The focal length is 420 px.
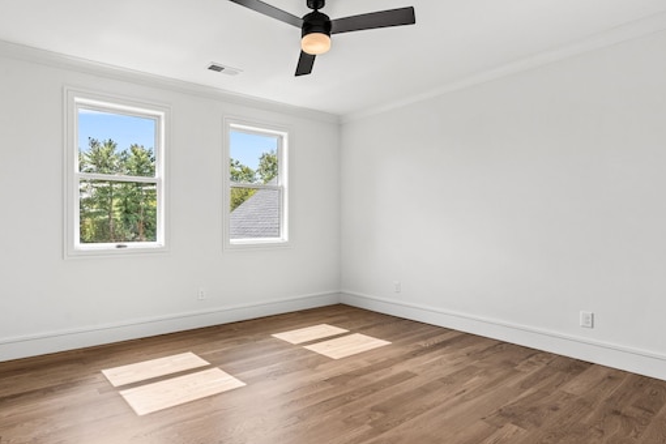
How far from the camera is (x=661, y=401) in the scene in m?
2.84

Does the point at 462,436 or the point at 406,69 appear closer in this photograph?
the point at 462,436

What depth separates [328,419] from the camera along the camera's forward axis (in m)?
2.48

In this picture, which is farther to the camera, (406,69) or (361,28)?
(406,69)

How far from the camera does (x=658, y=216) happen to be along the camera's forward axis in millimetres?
3261

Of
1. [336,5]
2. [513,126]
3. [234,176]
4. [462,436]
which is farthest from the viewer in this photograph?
[234,176]

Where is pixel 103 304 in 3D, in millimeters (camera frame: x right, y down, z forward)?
(-2192, 793, 3845)

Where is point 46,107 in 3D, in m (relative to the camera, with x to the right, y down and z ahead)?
(-2.53, -1.00, 3.53)

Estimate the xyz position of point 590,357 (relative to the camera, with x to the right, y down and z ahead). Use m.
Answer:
(2.13, 1.12, 3.58)

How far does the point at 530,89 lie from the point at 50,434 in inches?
178

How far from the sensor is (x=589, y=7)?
3.06 meters

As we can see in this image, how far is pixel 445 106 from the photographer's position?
4.68 meters

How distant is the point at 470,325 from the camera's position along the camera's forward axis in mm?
4427

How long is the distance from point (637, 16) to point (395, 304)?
3.54m

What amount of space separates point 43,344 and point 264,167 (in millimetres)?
2996

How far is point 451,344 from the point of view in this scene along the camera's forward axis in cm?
405

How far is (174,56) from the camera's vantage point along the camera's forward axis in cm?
366

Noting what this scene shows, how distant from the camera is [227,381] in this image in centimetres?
302

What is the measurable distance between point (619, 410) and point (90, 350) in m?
4.08

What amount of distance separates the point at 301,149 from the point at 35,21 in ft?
10.3

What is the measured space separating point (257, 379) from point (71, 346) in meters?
1.89

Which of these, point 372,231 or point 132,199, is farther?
point 372,231

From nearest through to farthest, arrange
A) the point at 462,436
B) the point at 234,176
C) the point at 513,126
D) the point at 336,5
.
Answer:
the point at 462,436, the point at 336,5, the point at 513,126, the point at 234,176
